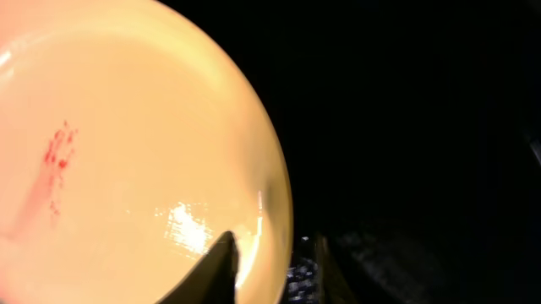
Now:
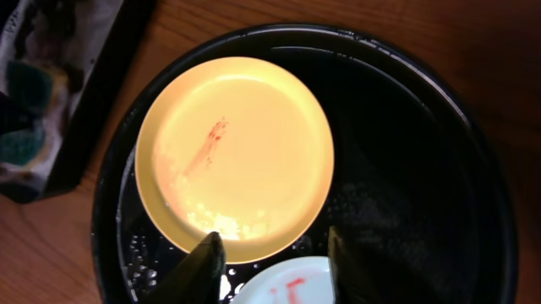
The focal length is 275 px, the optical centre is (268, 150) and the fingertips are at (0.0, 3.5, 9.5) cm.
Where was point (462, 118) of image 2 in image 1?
out of view
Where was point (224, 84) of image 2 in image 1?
[52, 49]
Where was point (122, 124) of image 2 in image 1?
out of view
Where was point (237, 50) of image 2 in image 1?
out of view
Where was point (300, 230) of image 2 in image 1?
out of view
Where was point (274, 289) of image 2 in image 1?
out of view
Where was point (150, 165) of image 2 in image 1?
out of view
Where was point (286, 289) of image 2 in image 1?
out of view
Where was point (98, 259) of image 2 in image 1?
out of view
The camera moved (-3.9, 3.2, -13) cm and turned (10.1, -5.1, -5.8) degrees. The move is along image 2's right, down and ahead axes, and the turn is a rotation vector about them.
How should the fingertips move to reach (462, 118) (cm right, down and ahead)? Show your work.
Match in image 1: out of view, so can't triangulate
Depth by eye ≈ 20.6 cm
Right of the camera ≈ 14.8 cm
Down from the camera ≈ -2.4 cm
Offset = (right, down, depth) - fingertips = (14.8, -2.4, 20.6) - (0.0, 3.5, 9.5) = (14.8, -5.9, 11.1) cm
Between the fingers? no
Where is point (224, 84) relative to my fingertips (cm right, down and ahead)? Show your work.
Match in image 1: (52, 49)
Lens distortion: small
With the camera's turn undone = (52, 49) rotated by (-10.1, 5.1, 5.8) degrees = (106, 88)
Shift in x = 106 - 224 = -118 px
Pixels from centre = 106 - 268 = -162 px
Depth = (focal length × move right - pixels from centre × move ahead) / shift = (275 × (-3.9) - (-162) × (-13)) / (-118) = (-1072.5 - 2106) / (-118) = -3178.5 / (-118) = 26.9 cm
Right of the camera = (x - centre x) × depth / focal length = (224 - 268) × 26.9 / 275 = -4.3 cm
Down from the camera = (y - centre y) × depth / focal length = (84 - 150) × 26.9 / 275 = -6.5 cm
Offset = (right, down, depth) - fingertips = (-4.3, -6.5, 26.9) - (0.0, 3.5, 9.5) = (-4.3, -10.0, 17.4) cm
Between the fingers? no
